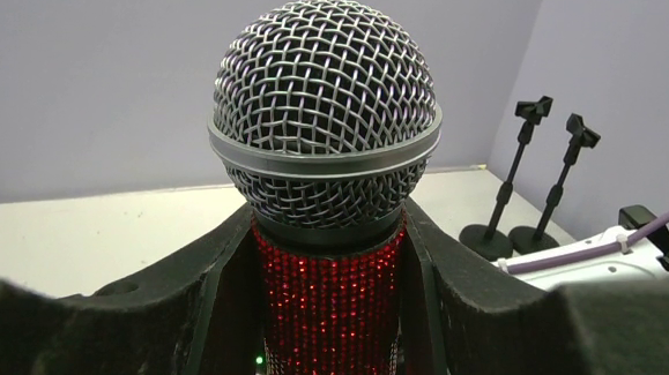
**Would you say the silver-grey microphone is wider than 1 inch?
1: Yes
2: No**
1

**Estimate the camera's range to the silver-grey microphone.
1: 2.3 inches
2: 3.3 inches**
2

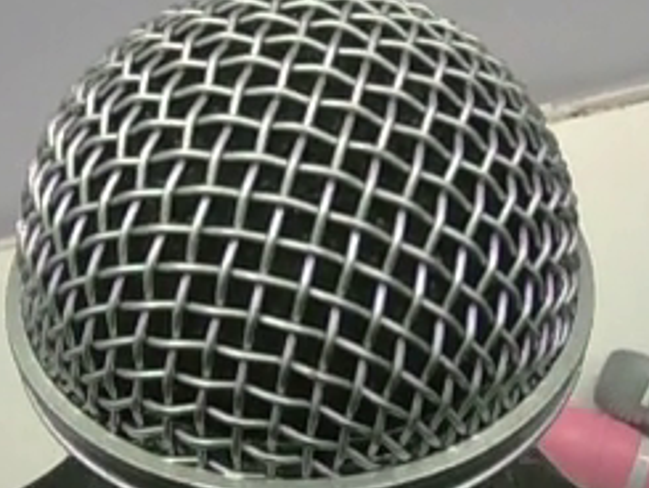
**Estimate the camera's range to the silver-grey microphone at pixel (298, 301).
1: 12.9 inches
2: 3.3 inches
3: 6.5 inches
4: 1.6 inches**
2

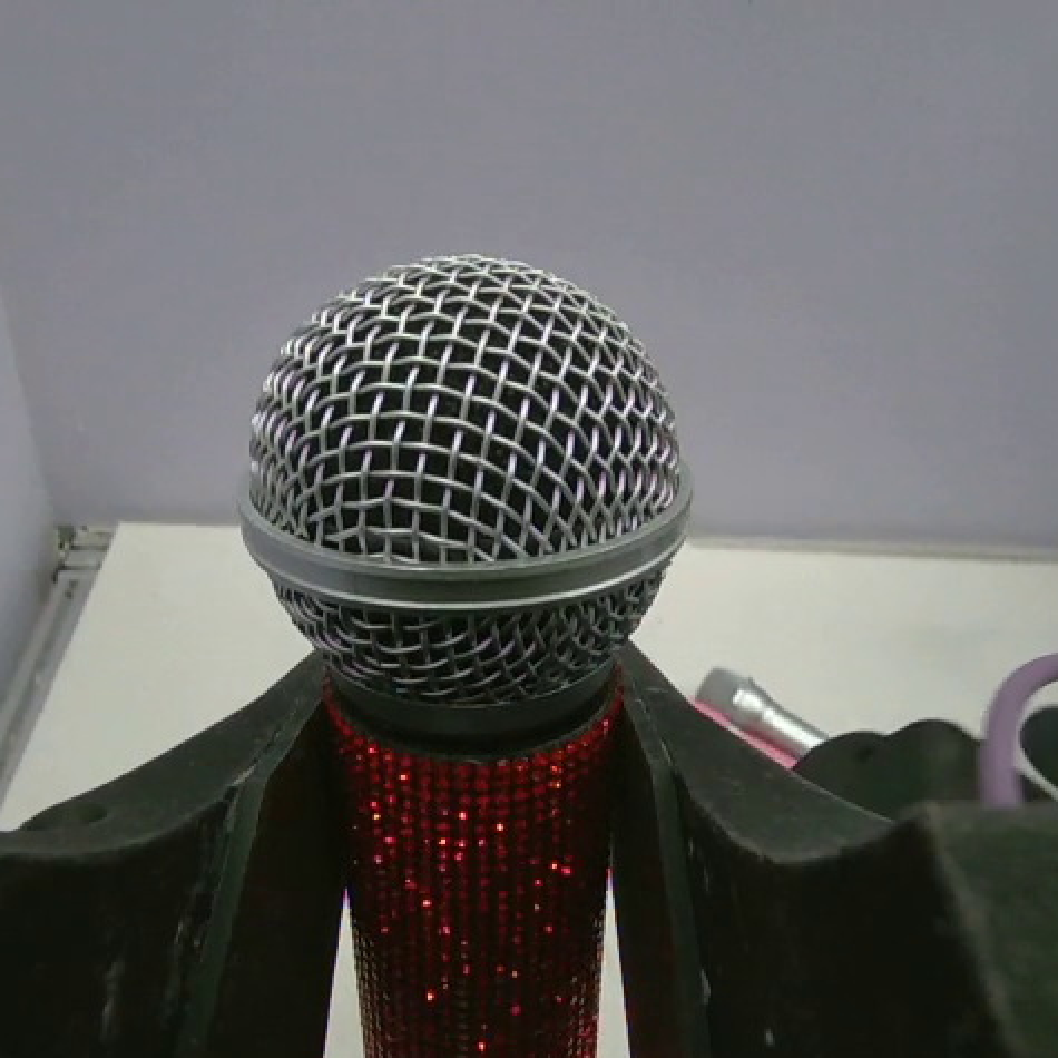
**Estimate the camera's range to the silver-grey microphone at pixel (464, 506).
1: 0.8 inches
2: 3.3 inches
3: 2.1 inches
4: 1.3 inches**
2

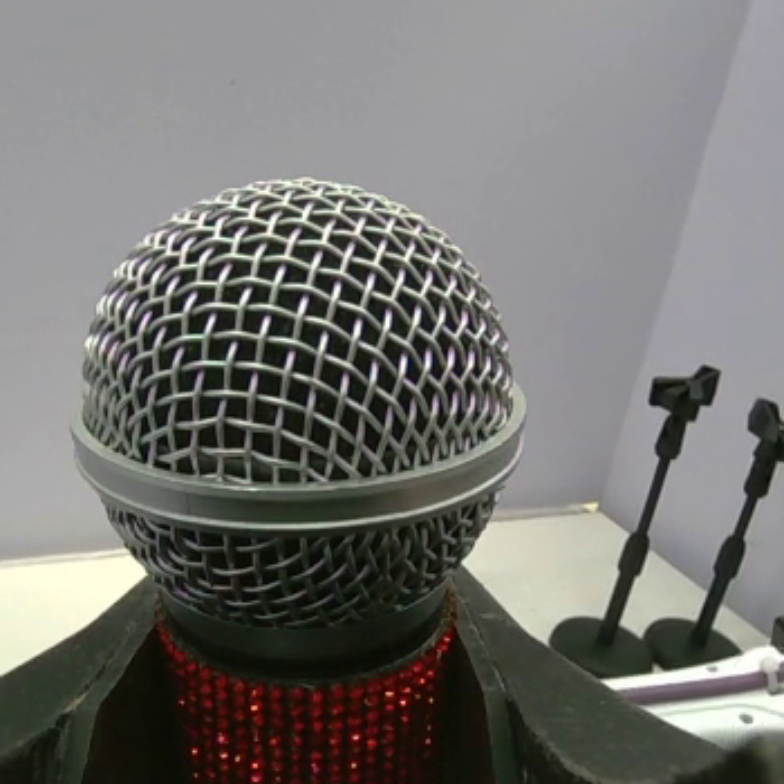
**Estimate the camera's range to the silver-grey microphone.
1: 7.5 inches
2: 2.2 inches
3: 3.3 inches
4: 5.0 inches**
3

